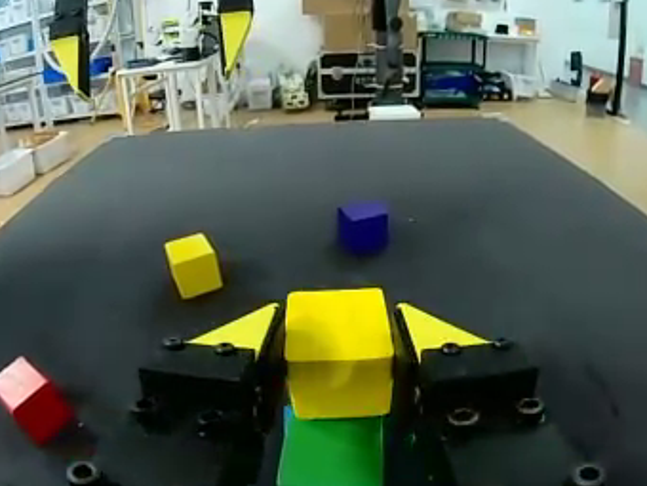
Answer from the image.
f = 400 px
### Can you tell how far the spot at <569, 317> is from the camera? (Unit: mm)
about 223 millimetres

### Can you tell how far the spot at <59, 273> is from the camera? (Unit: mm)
about 286 millimetres

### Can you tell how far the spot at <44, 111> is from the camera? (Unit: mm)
about 3291 millimetres

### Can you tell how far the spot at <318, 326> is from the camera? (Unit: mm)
about 117 millimetres

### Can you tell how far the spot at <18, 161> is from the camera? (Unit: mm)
about 2244 millimetres

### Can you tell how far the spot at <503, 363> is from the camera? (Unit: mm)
about 73 millimetres

